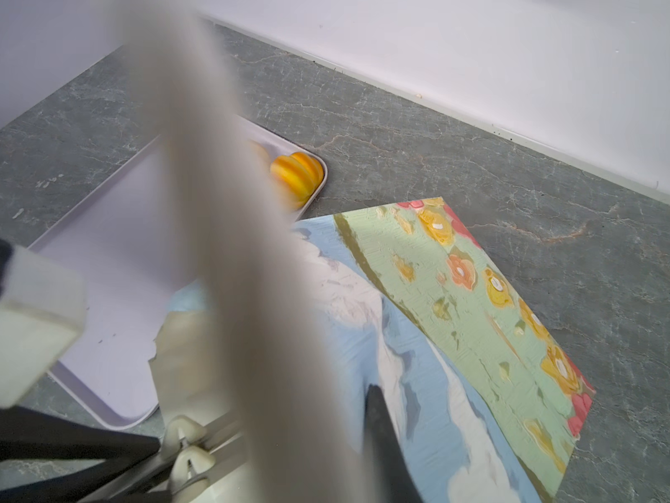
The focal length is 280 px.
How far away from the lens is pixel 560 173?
16.23 inches

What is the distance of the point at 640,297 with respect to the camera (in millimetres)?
331

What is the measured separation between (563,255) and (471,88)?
0.291 m

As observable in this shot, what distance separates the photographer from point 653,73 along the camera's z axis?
317 mm

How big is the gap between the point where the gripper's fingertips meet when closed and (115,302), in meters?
0.390

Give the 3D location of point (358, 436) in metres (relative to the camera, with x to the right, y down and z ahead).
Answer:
(0.006, 0.043, 0.072)

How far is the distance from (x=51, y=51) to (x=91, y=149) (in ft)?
0.868

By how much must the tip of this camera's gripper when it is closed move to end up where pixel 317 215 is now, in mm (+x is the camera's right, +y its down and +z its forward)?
(-31, -97, 315)

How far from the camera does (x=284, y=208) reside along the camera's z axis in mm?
399

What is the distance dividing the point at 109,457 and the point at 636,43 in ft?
1.989

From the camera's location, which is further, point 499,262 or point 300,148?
point 300,148

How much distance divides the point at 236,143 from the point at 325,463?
45.0cm

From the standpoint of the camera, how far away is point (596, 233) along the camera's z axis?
0.369m

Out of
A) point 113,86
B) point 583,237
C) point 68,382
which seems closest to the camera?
point 68,382

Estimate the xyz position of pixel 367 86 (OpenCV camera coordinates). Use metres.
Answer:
(0.062, -0.287, 0.511)

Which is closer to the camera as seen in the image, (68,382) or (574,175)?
(68,382)

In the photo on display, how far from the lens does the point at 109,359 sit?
0.348 meters

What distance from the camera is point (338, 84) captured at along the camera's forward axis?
518mm

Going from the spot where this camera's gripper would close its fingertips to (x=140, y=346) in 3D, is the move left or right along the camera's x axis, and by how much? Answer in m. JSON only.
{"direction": "left", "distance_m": 0.228}

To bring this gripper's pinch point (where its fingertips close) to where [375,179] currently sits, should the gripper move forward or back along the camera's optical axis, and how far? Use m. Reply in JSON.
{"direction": "forward", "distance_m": 0.332}

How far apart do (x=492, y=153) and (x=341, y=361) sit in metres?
0.465

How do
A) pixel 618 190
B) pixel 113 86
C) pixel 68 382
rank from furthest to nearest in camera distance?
pixel 113 86, pixel 618 190, pixel 68 382

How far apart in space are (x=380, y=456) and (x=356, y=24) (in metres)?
0.590

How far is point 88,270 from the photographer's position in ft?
1.292

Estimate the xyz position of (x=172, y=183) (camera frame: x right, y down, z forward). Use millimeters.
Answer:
(-235, -94, 435)

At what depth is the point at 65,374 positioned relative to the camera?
34.5 centimetres

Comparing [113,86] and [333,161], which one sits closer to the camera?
[333,161]
